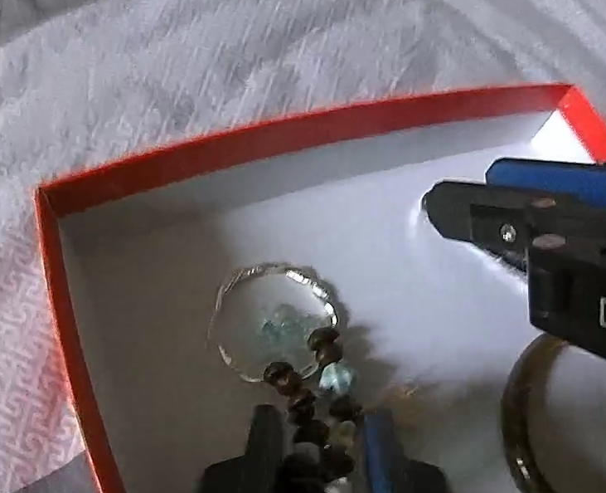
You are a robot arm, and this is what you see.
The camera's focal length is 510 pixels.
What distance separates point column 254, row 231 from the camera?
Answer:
Around 16.9 centimetres
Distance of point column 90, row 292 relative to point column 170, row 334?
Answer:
Around 2.8 centimetres
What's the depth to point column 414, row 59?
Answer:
Around 22.3 centimetres
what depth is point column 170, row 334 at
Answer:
Around 14.7 centimetres
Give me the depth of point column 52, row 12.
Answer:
Around 21.2 centimetres
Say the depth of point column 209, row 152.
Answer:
Around 14.4 centimetres
